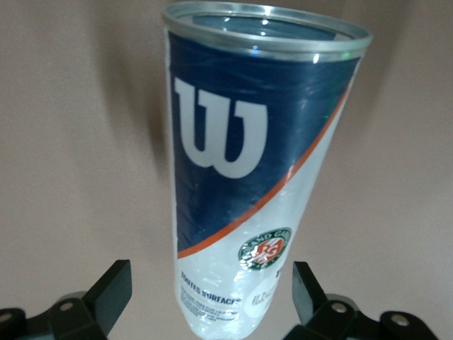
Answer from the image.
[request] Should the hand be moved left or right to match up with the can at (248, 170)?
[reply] right
